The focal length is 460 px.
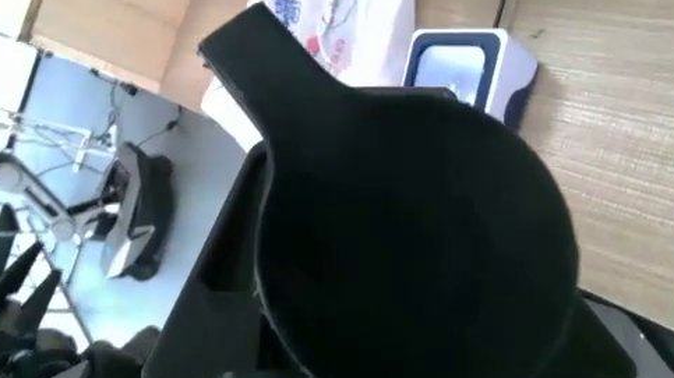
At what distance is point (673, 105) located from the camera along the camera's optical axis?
1.102ft

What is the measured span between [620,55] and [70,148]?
10.491 feet

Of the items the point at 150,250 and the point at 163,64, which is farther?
the point at 150,250

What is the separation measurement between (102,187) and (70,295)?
38.47 inches

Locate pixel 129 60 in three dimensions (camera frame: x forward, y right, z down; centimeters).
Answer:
(87.6, -41.4, -25.6)

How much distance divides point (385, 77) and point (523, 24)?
13.6 centimetres

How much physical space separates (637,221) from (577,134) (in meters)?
0.080

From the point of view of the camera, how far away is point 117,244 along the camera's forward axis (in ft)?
6.605

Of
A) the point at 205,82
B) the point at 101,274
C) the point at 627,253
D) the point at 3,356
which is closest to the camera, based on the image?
the point at 627,253

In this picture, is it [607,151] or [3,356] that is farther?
[3,356]

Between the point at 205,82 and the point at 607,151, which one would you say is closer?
the point at 607,151

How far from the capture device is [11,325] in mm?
505

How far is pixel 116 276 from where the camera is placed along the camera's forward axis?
79.12 inches

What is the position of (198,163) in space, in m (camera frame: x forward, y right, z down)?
(2.128, -0.656, -0.120)

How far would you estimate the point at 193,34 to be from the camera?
886mm

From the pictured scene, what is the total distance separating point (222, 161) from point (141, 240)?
0.518 m

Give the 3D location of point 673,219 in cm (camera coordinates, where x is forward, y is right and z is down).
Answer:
(32.1, 22.8, 2.1)

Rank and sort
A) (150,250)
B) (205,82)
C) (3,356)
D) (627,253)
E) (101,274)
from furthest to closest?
(101,274) → (150,250) → (205,82) → (3,356) → (627,253)

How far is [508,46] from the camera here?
0.358 meters

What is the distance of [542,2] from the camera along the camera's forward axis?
420mm

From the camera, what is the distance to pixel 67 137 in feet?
9.827

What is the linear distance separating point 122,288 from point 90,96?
1697 millimetres

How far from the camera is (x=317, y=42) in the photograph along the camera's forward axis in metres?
0.601
